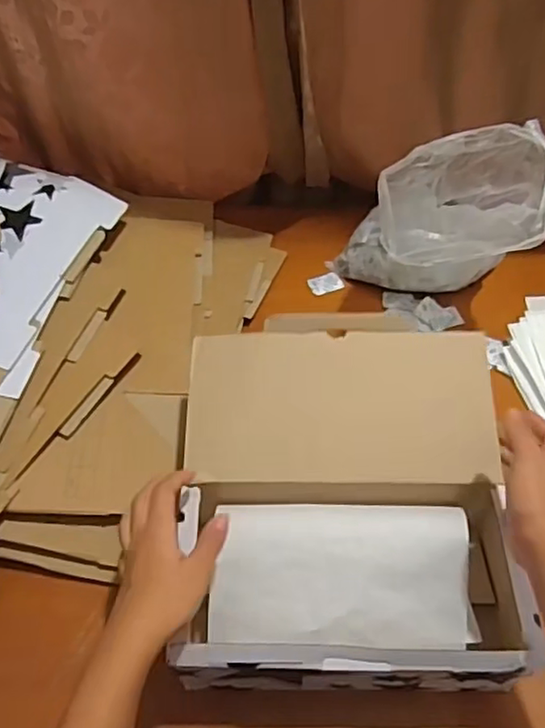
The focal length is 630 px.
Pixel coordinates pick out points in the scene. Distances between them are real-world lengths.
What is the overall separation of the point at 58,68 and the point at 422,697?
2.463 ft

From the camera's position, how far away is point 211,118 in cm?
78.2

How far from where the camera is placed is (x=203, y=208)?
2.822 ft

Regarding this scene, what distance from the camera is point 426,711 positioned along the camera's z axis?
533mm

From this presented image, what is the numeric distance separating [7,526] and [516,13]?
714 mm

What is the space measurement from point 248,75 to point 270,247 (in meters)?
0.218

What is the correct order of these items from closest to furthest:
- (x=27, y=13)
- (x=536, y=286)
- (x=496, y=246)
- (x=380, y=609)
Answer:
(x=380, y=609) → (x=496, y=246) → (x=27, y=13) → (x=536, y=286)

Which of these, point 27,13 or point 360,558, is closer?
point 360,558

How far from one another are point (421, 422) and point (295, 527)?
0.511 ft

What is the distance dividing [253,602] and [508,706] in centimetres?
23.7

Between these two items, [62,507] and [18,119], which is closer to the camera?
[62,507]

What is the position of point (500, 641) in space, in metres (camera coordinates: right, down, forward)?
(0.197, 0.239, 0.544)

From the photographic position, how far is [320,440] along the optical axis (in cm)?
58.8

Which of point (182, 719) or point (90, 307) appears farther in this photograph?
point (90, 307)

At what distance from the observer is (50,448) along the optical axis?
0.623 meters

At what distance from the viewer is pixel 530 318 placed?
743 millimetres

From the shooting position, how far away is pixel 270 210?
3.008ft

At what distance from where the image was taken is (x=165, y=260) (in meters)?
0.776

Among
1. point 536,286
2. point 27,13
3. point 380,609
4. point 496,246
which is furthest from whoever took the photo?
point 536,286

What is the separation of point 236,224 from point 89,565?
1.607ft

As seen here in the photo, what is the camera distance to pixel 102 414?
2.152 feet

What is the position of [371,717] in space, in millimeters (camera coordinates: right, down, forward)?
(84, 300, 536)

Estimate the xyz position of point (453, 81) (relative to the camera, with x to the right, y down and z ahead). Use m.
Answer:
(0.207, -0.324, 0.723)
